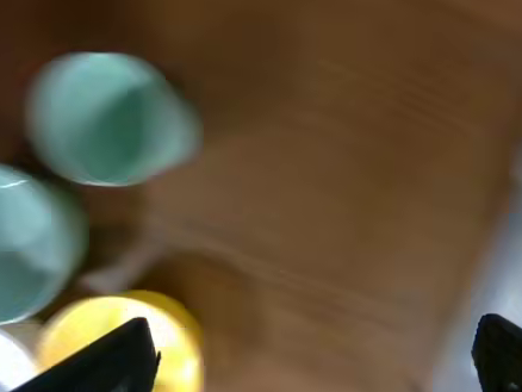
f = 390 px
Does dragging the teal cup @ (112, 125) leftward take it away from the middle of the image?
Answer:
Yes
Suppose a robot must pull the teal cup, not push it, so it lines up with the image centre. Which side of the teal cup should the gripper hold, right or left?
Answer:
Right
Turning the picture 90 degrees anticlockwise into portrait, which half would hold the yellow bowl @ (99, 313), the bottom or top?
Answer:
Bottom
